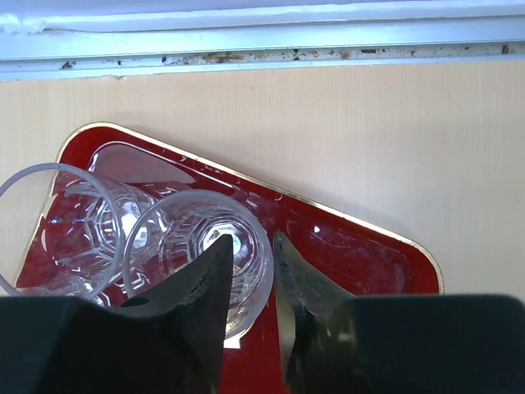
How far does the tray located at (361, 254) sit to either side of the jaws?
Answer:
Roughly 6.5 cm to the right.
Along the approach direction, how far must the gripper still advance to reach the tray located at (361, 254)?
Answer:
2.0 cm in the pointing direction.
